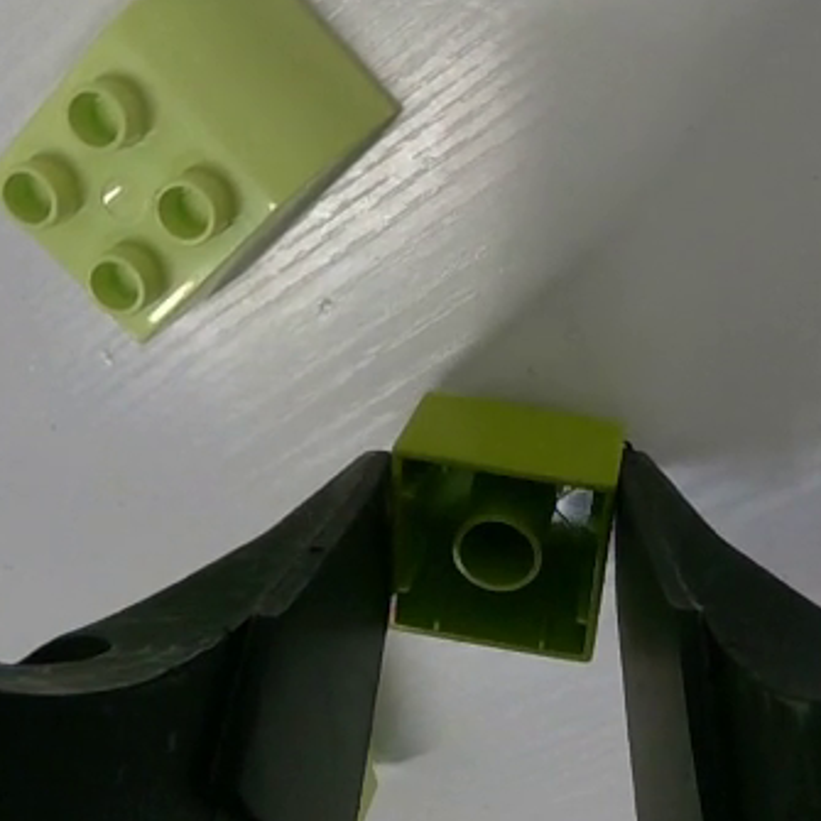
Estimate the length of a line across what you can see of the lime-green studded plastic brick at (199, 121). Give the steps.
Real span ≈ 5.0 cm
Edges: (56, 261), (311, 13)
Span in pixels = √((311 - 56)² + (261 - 13)²) = 356 px
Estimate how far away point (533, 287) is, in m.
0.14
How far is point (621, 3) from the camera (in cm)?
12.8
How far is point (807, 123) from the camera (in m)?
0.13
